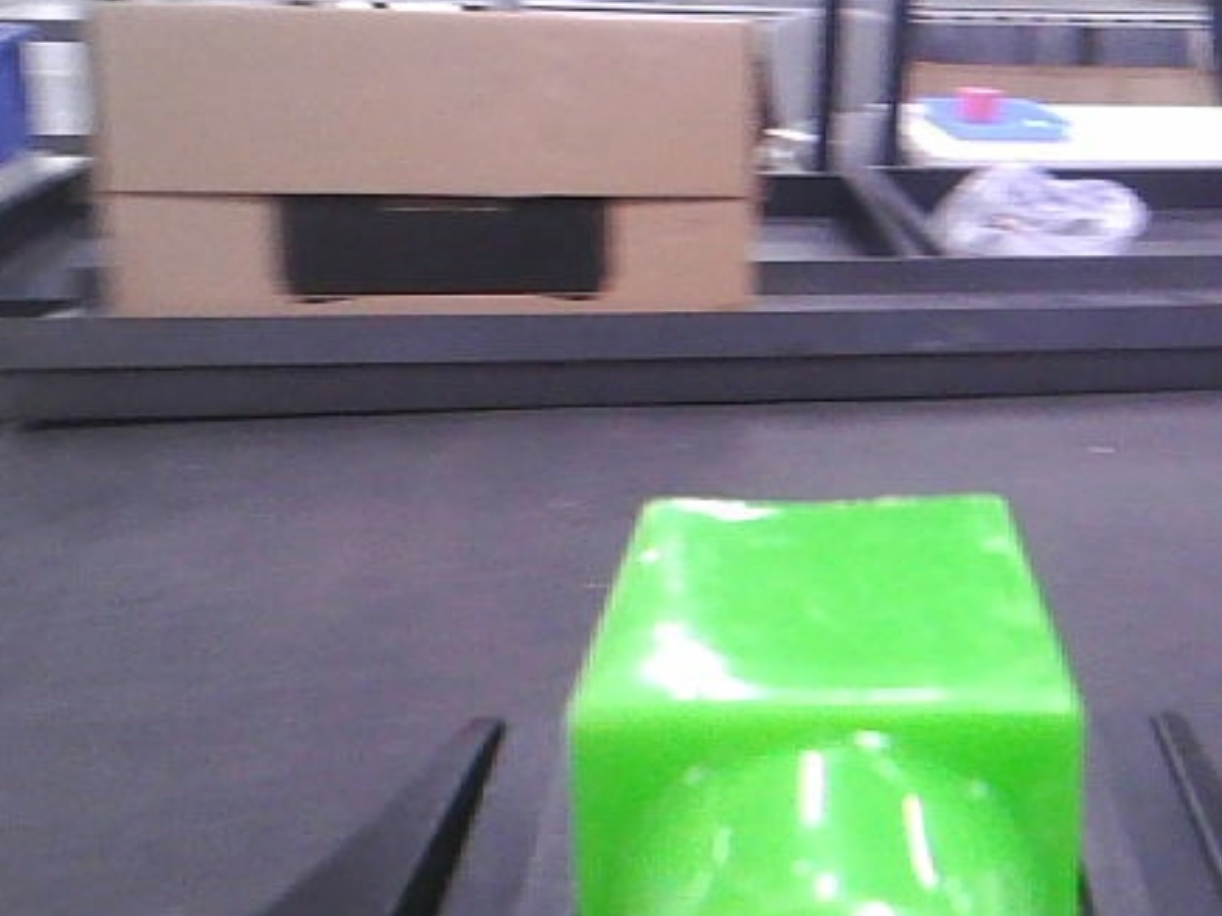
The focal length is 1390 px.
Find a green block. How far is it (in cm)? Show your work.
Position in the image: (824, 642)
Edges: (574, 821), (1080, 821)
Apparent size = 1080 − 574 = 506 px
Actual size ≈ 3.4 cm
Distance = focal length × actual size / apparent size = 1390 × 3.4 / 506 = 9.3 cm
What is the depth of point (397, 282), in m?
0.989
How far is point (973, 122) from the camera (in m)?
2.439
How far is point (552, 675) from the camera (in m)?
0.718
